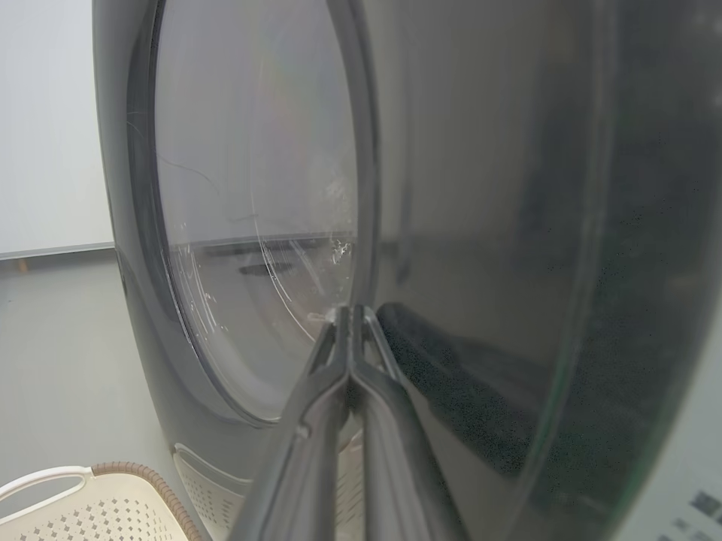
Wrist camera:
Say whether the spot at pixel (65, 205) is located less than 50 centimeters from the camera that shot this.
no

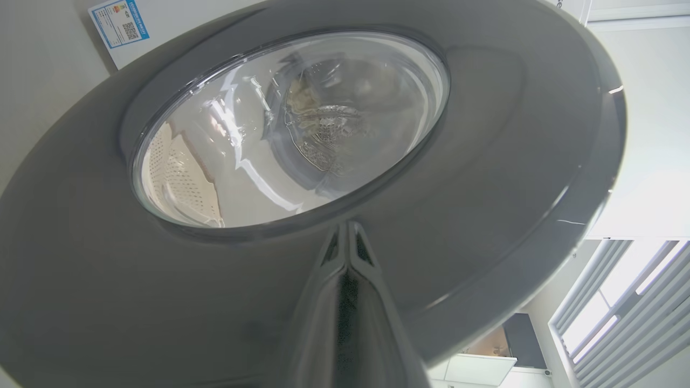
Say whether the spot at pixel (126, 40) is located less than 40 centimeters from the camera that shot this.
no

